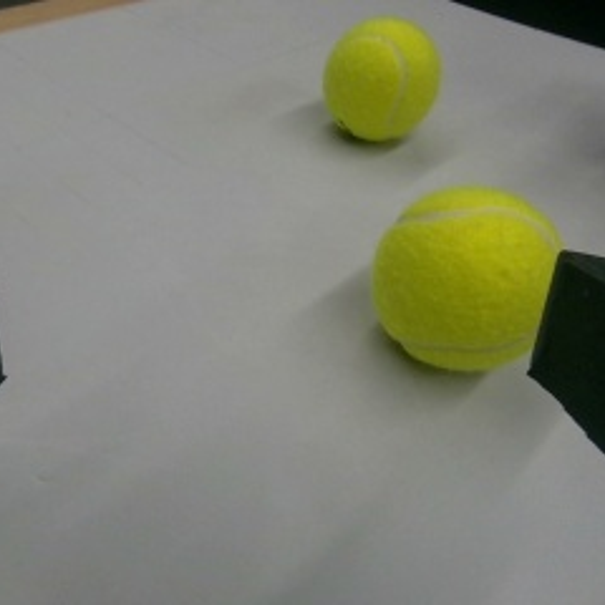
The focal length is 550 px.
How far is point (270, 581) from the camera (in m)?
0.15
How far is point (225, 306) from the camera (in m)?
0.23
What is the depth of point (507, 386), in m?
0.21
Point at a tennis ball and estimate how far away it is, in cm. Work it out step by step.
Position in the image: (470, 245)
Endpoints: (436, 366), (485, 186)
Span in the image = sqrt((485 - 436)^2 + (366 - 186)^2) = 187 px
Physical span ≈ 6.5 cm
Depth = focal length * physical span / span in the image = 550 * 6.5 / 187 = 19.1 cm
